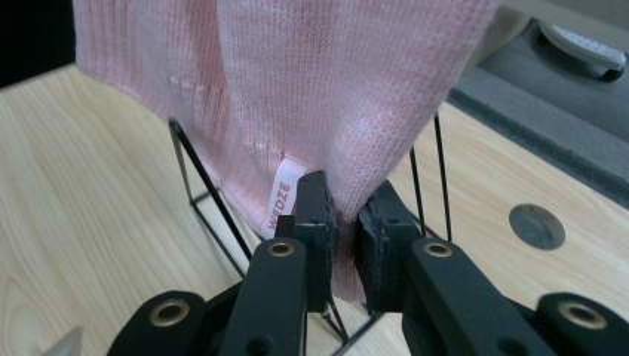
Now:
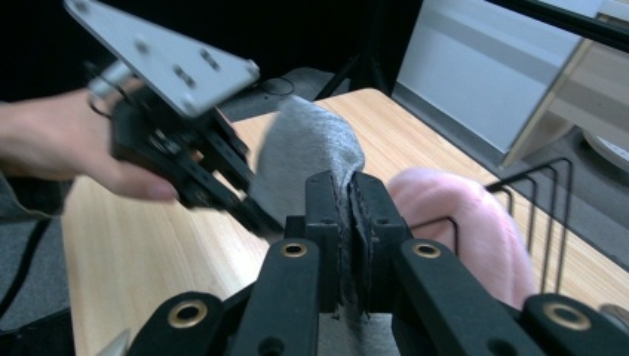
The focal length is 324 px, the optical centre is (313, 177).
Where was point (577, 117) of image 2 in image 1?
[527, 6]
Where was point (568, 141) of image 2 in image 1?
[526, 38]
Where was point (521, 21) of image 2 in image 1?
out of view
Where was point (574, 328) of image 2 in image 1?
on the gripper
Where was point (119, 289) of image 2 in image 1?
out of view
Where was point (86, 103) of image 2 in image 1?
out of view
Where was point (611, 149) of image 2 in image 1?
[568, 38]
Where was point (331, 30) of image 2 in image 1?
out of view
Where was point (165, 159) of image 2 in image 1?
out of view
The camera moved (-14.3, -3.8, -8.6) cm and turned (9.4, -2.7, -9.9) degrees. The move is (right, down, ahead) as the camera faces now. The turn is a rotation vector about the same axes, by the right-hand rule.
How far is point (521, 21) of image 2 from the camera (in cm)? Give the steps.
Same point in image 1: out of view, so can't triangulate
Depth ≈ 121.7 cm
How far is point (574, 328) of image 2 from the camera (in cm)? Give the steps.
Same point in image 1: it moves with the camera, so can't triangulate
Depth ≈ 5.1 cm
